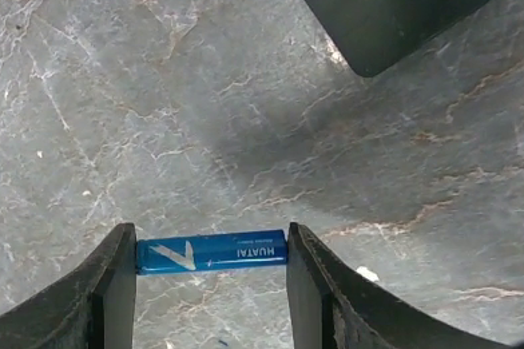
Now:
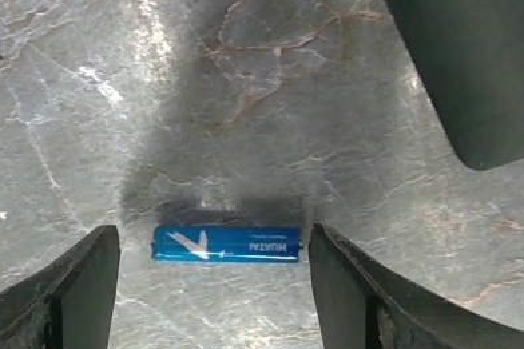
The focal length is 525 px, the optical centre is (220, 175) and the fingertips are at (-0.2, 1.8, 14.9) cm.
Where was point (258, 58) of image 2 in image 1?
out of view
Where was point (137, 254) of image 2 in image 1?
[127, 183]
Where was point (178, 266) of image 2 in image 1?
[157, 193]
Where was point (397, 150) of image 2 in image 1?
[303, 67]
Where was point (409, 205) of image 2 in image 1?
[326, 122]
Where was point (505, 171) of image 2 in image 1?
[407, 78]
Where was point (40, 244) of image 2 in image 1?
[65, 176]
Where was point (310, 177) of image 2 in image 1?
[237, 101]
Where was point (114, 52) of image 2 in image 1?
[82, 11]
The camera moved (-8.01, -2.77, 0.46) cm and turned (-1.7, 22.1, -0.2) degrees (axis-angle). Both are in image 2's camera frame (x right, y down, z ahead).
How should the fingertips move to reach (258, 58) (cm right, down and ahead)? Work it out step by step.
Match in image 1: out of view, so can't triangulate
Depth by eye ≈ 13.4 cm
Right of the camera = (x − centre x) × depth ÷ focal length = (258 − 220) × 13.4 ÷ 525 = 1.0 cm
Down from the camera = (y − centre y) × depth ÷ focal length = (58 − 175) × 13.4 ÷ 525 = -3.0 cm
Offset = (right, down, depth) − fingertips = (1.0, -3.0, 13.4) − (-0.2, 1.8, 14.9) = (1.2, -4.8, -1.5) cm
Between the fingers? no
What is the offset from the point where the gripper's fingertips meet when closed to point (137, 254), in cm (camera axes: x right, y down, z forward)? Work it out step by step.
Match in image 1: (127, 183)
Lens distortion: small
With the camera's turn undone = (127, 183) rotated by (1.7, -22.1, 0.2) degrees = (-110, 166)
Disparity in x = -110 − 137 = -247 px
Pixels from centre = -110 − 220 = -330 px
Depth = (focal length × move right − pixels from centre × move ahead) ÷ disparity = (525 × (-8.01) − (-330) × 0.46) ÷ (-247) = (-4205.25 − (-151.8)) ÷ (-247) = -4053.45 ÷ (-247) = 16.4 cm
Right of the camera = (x − centre x) × depth ÷ focal length = (137 − 220) × 16.4 ÷ 525 = -2.6 cm
Down from the camera = (y − centre y) × depth ÷ focal length = (254 − 175) × 16.4 ÷ 525 = 2.5 cm
Offset = (right, down, depth) − fingertips = (-2.6, 2.5, 16.4) − (-0.2, 1.8, 14.9) = (-2.4, 0.7, 1.5) cm
Between the fingers? maybe
